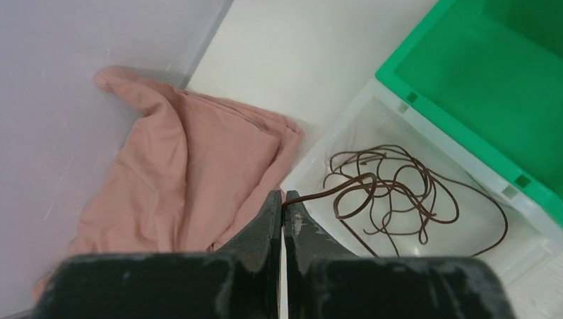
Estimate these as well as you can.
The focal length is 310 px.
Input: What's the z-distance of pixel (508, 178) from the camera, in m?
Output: About 0.191 m.
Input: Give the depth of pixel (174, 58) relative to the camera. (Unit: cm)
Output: I'd estimate 43.7 cm.
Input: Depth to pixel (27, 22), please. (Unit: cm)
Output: I'd estimate 30.0 cm.
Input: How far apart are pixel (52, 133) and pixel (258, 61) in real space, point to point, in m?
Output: Estimated: 0.268 m.
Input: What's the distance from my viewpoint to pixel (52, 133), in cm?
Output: Depth: 37.8 cm.
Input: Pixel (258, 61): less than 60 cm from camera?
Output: yep
